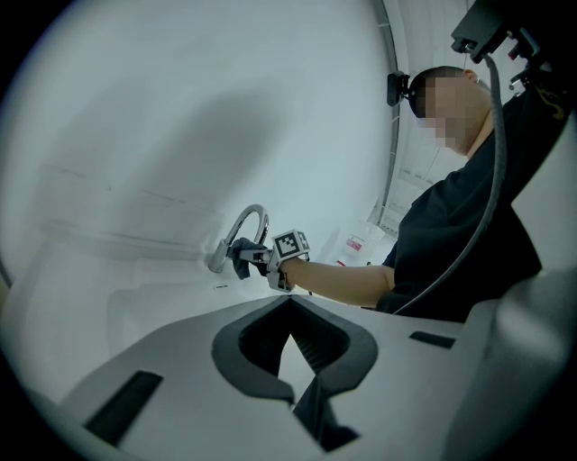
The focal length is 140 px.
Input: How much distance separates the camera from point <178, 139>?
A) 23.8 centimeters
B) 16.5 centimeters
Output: A)
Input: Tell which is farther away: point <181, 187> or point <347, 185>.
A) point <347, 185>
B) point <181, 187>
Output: A)
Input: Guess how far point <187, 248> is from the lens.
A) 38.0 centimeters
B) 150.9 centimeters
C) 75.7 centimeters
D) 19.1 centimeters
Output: A)
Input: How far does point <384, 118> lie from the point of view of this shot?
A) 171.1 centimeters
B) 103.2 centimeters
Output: B)
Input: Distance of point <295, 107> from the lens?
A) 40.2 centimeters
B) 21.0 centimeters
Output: A)
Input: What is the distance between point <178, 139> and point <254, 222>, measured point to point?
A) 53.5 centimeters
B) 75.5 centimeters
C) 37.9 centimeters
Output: C)
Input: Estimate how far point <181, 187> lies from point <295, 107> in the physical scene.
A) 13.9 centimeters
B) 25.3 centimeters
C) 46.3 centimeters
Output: C)
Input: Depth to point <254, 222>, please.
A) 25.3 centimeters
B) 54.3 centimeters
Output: B)
